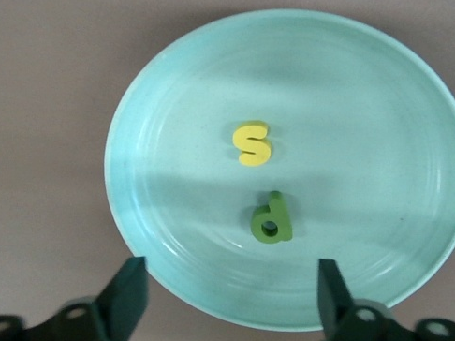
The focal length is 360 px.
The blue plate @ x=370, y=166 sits 20.9 cm from the camera.
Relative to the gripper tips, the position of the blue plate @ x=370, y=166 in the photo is higher.
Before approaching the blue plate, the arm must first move 7.6 cm right and 4.0 cm up.
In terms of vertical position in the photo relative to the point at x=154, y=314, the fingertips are further up.
